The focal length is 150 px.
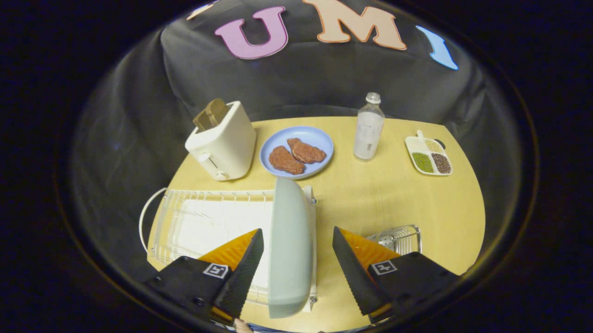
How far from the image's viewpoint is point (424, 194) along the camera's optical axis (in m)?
0.284

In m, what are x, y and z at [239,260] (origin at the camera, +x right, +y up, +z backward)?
(-0.042, -0.069, -0.081)

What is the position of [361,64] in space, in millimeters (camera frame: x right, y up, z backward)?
(230, 469, -394)

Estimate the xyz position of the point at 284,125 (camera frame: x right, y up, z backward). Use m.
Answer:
(-0.061, 0.206, -0.555)

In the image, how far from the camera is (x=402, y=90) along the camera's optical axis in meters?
0.426

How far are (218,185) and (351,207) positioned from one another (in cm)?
37.4

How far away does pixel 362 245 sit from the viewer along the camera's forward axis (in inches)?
3.96

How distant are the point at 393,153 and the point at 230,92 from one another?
0.759 meters

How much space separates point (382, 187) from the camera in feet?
1.064

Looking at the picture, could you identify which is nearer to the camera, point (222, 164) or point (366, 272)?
point (366, 272)

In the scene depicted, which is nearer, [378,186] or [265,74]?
[378,186]

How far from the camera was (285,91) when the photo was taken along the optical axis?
23.16 inches

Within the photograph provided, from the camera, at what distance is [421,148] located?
35.1 centimetres

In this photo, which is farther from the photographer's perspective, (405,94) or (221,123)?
(405,94)

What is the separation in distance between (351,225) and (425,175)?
0.888ft

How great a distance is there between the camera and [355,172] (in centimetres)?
36.5

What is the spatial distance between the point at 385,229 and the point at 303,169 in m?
0.251

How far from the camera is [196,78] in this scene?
474mm

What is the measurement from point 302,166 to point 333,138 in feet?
0.548

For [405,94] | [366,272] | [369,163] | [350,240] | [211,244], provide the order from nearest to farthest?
[366,272], [350,240], [211,244], [369,163], [405,94]

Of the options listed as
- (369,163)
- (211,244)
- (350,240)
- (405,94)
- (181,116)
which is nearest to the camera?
(350,240)

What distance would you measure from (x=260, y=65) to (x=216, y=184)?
56.9 cm

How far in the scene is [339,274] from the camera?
0.218 metres
